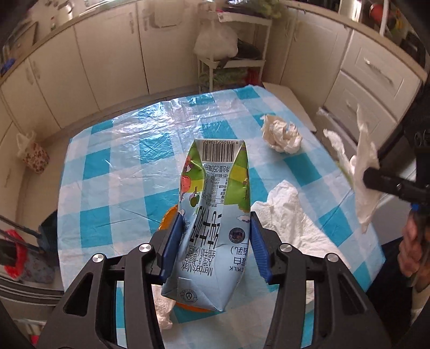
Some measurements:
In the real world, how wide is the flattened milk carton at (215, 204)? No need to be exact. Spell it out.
forty-seven millimetres
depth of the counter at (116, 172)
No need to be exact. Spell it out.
two hundred twenty-eight millimetres
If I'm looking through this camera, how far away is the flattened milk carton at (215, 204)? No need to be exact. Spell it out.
one hundred sixteen millimetres
